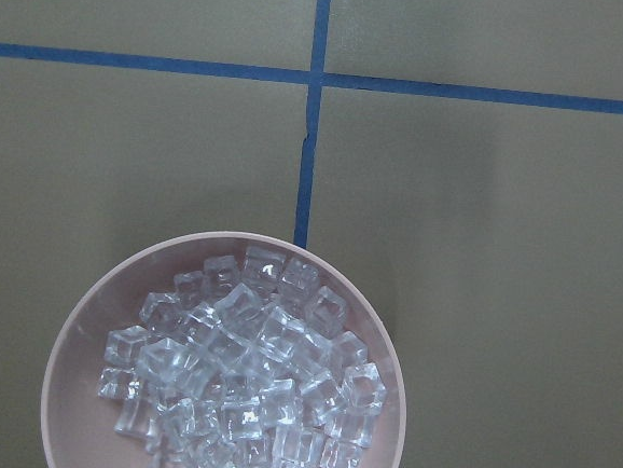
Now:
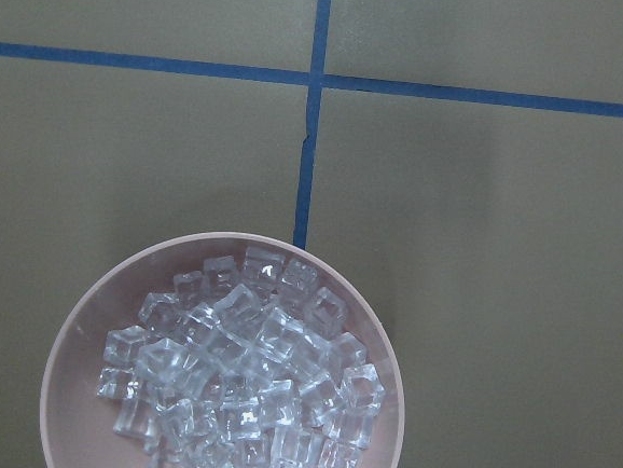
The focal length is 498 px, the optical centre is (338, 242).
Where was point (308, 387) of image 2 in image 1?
[310, 386]
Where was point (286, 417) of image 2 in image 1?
[287, 417]
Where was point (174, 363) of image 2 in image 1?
[174, 363]
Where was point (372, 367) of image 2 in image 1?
[373, 365]
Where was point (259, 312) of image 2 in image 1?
[259, 311]
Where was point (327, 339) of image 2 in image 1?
[328, 338]
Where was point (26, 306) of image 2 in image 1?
[27, 307]
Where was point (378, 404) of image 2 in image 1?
[380, 403]
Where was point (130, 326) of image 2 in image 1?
[131, 326]
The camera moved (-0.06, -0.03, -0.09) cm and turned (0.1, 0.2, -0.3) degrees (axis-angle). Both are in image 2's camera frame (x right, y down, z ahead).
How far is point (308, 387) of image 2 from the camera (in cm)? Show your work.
In image 1: (310, 386)
Lens distortion: small
Corrected for the turn = (310, 386) rotated by (-0.1, -0.2, 0.3) degrees = (307, 387)
Shift in x = 307 - 308 = -1 px, too small to triangulate
Depth by eye ≈ 31.7 cm
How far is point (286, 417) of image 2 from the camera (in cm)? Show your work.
In image 1: (287, 417)
Lens distortion: small
Corrected for the turn = (287, 417) rotated by (-0.1, -0.2, 0.3) degrees = (284, 418)
Shift in x = 284 - 286 = -2 px, too small to triangulate
Depth by eye ≈ 31.7 cm
